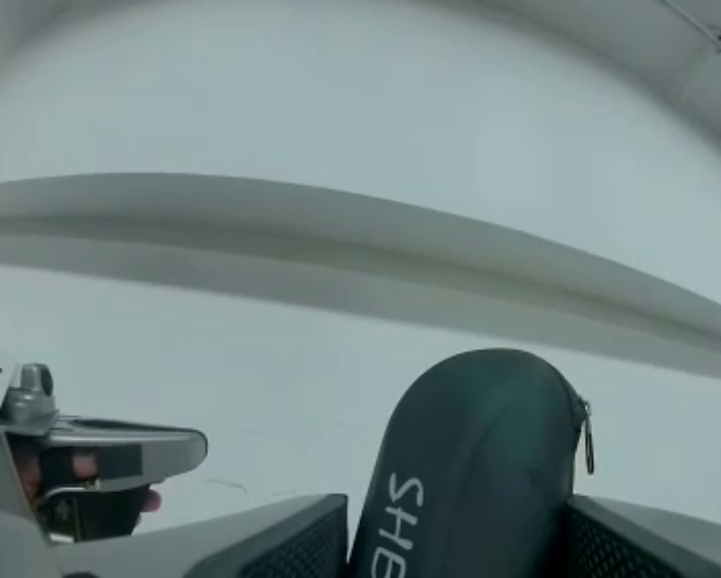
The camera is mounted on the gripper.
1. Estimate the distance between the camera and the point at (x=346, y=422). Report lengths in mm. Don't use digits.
five hundred thirty-one millimetres
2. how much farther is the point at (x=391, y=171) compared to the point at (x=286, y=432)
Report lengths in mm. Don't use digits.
eighty-four millimetres
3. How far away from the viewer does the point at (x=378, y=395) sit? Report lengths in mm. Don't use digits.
five hundred fifty-six millimetres
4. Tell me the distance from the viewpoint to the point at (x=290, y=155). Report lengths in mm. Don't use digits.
six hundred nineteen millimetres
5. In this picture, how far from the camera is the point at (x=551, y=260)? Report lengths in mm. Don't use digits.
five hundred eighty-five millimetres
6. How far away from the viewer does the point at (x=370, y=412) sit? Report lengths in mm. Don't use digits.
five hundred forty millimetres
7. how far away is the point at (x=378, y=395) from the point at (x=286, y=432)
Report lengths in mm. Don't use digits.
one hundred seventy-eight millimetres
